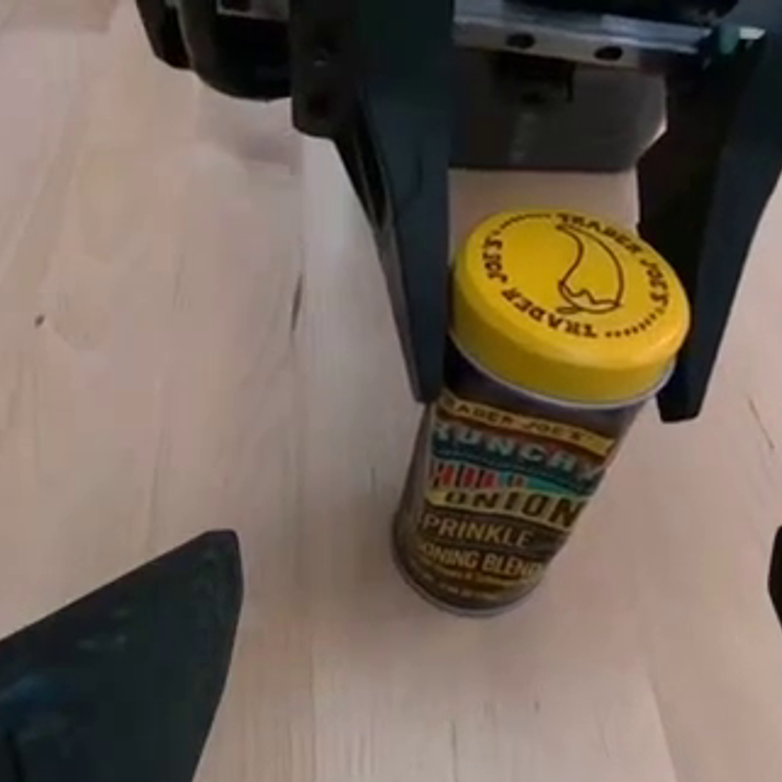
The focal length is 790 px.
What translation, sideways and vertical only, points the jaws at the yellow-lidded spice jar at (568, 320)? Reply in plain English.
Answer: The move is 17 millimetres right and 26 millimetres up.
How far must the end effector move forward until its tips are level with the yellow-lidded spice jar? Reply in plain English.
Answer: That'd be 47 millimetres.
